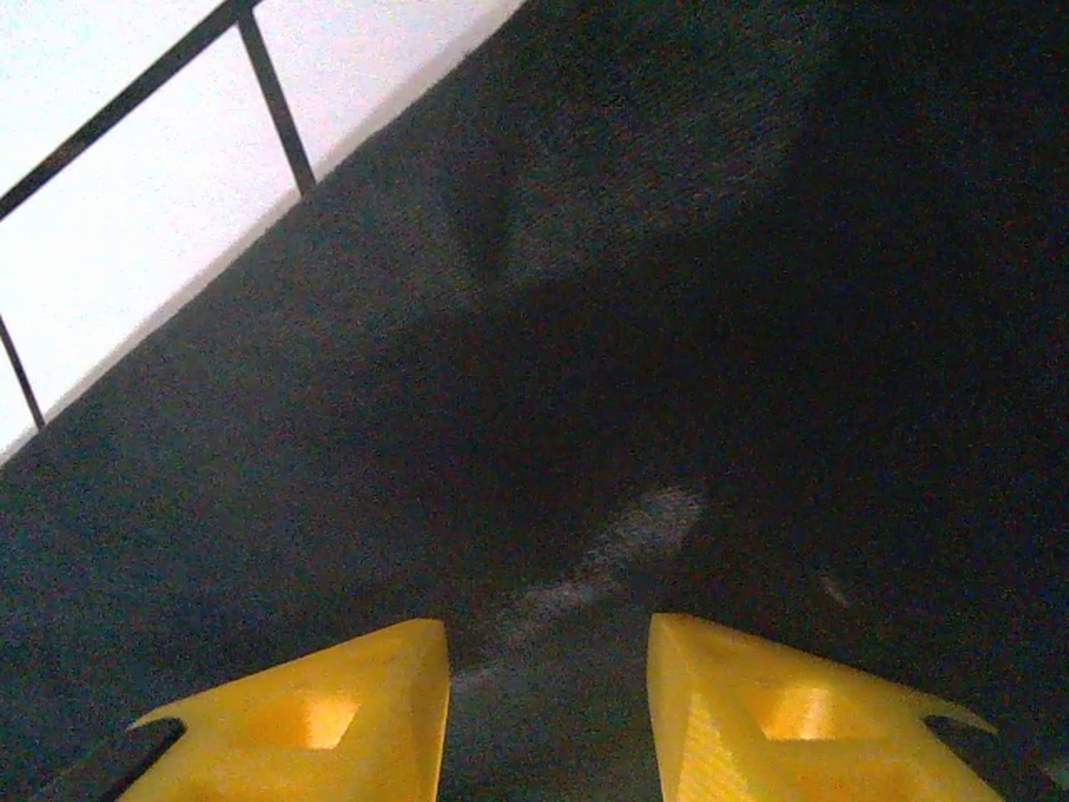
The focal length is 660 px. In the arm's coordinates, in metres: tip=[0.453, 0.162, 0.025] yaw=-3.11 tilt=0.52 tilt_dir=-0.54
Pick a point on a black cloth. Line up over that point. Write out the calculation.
Black cloth: pixel (677, 316)
Going straight down, the gripper lands at: (575, 620)
Error right in the image ≈ 0.015 m
Error up in the image ≈ 0.047 m
Image right, in the arm's axes = (cos(yaw), sin(yaw)) = (cos(-3.11), sin(-3.11)) = (-1.000, -0.032)
Image up, in the arm's axes = (-sin(yaw), cos(yaw)) = (0.032, -1.000)
Move = error right · image right + error up · image up = 0.015 · (-1.000, -0.032) + 0.047 · (0.032, -1.000) = (-0.013, -0.047) m
Goal = tip + move = (0.453, 0.162) + (-0.013, -0.047) = (0.440, 0.115) m
Distance to move = √((-0.013)² + (-0.047)²) = 0.049 m
Lined up before moving (within 0.02 m)? 0.049 ≥ 0.02, so no
